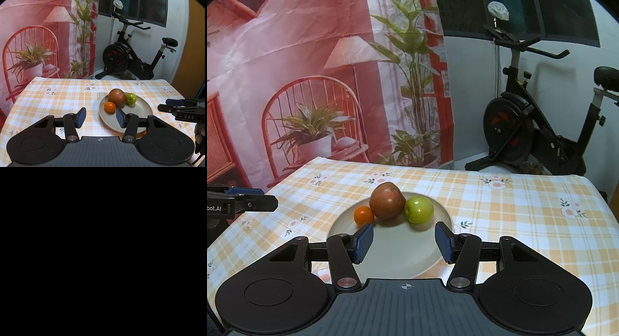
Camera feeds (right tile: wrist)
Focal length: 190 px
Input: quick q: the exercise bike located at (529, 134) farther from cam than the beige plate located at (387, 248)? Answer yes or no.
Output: yes
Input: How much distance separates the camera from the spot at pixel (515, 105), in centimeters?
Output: 98.4 cm
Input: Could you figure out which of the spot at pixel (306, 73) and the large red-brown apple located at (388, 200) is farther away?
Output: the spot at pixel (306, 73)
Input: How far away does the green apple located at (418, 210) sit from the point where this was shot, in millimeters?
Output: 293 mm
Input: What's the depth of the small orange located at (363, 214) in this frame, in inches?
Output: 12.3 in
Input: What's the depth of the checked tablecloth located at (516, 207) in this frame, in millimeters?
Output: 309 mm
